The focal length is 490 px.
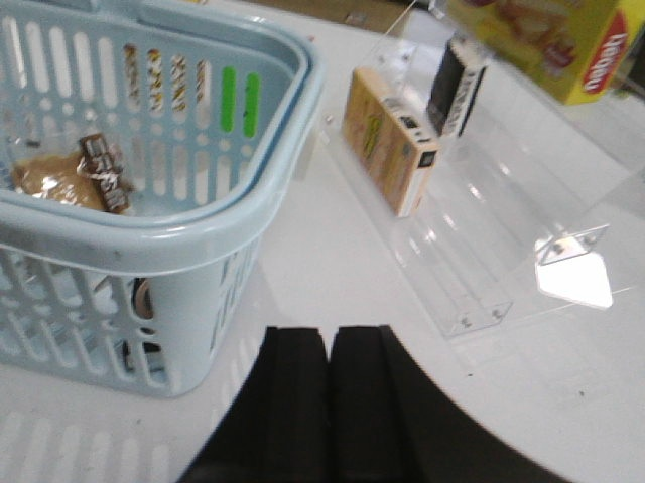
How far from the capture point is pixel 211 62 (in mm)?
363

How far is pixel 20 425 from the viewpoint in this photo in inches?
12.42

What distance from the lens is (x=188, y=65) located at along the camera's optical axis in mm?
367

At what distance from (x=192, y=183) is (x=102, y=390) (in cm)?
17.8

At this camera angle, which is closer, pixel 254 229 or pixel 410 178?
pixel 254 229

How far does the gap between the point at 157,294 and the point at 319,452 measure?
185mm

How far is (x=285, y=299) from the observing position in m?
0.417

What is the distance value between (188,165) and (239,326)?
0.142 meters

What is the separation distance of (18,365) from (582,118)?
0.461 m

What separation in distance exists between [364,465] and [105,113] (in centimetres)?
39.9

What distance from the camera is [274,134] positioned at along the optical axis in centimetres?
26.2

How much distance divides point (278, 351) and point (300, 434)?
0.086 feet

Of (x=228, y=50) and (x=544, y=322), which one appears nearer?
(x=228, y=50)

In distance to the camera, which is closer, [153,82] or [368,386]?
[368,386]

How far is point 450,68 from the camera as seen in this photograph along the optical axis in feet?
1.511

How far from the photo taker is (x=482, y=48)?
484mm

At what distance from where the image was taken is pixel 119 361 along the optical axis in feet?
1.022

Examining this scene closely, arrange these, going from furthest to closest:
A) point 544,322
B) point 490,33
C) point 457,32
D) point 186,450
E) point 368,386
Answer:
1. point 457,32
2. point 490,33
3. point 544,322
4. point 186,450
5. point 368,386

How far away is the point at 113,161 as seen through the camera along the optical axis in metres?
0.387

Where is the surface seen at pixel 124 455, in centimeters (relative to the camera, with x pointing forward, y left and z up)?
(31.1, 12.1, -14.0)

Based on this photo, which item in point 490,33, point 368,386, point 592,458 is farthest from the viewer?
point 490,33

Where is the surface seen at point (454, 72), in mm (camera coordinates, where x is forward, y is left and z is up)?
(456, -123, 143)

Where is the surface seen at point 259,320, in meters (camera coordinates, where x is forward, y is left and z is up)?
(0.398, 0.048, -0.073)
